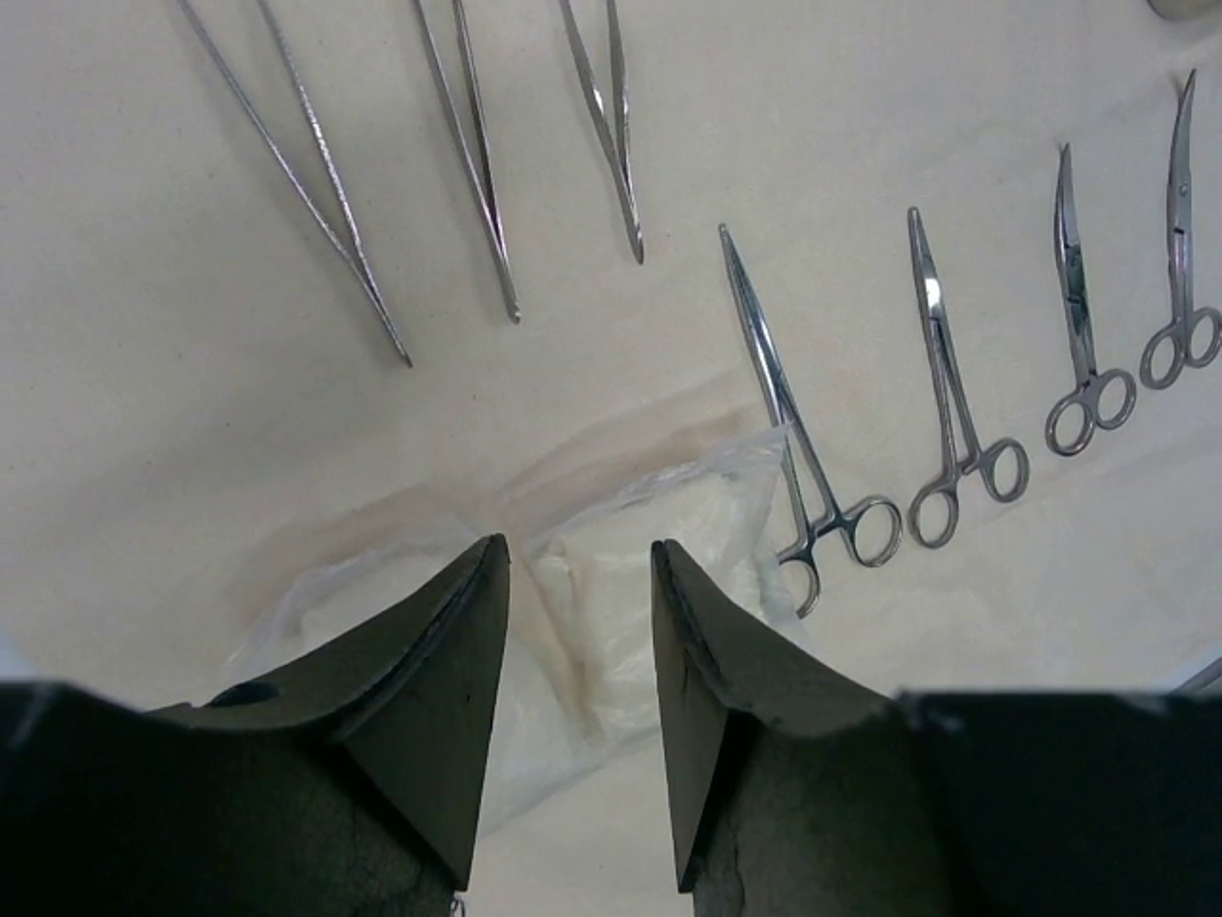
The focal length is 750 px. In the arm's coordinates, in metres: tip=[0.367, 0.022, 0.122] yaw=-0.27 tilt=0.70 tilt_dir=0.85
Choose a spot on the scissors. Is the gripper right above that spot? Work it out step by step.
Scissors: at (783, 409)
Going straight down, the gripper lands at: (485, 440)
Offset right in the image ≈ 0.112 m
Offset up in the image ≈ 0.003 m
Image right, in the arm's axes = (cos(yaw), sin(yaw)) = (cos(-0.27), sin(-0.27)) = (0.964, -0.267)
Image up, in the arm's axes = (-sin(yaw), cos(yaw)) = (0.267, 0.964)
Move = offset right × image right + offset up × image up = 0.112 × (0.964, -0.267) + 0.003 × (0.267, 0.964) = (0.109, -0.027) m
Goal = tip + move = (0.367, 0.022) + (0.109, -0.027) = (0.476, -0.005) m
Length of the move = √(0.109² + (-0.027)²) = 0.112 m
Lined up (within 0.02 m)? 0.112 ≥ 0.02, so no
